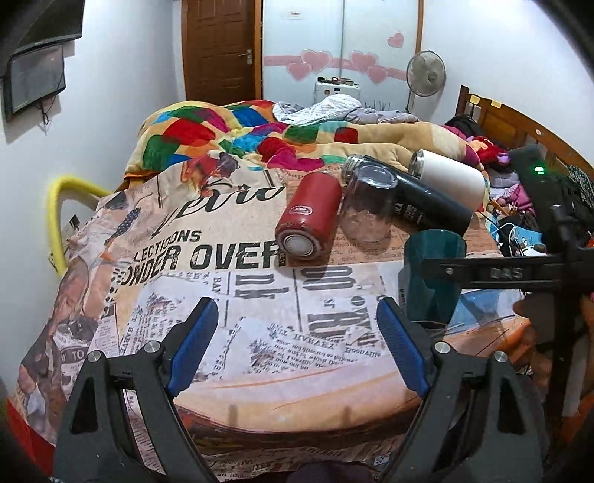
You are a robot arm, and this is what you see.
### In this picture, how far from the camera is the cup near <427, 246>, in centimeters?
18.9

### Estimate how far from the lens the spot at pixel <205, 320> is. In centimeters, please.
9.7

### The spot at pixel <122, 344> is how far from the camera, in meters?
0.195

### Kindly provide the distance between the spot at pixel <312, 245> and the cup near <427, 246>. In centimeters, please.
11.5

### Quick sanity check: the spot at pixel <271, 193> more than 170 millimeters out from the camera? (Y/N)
Y.

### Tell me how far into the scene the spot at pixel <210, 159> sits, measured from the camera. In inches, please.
19.4

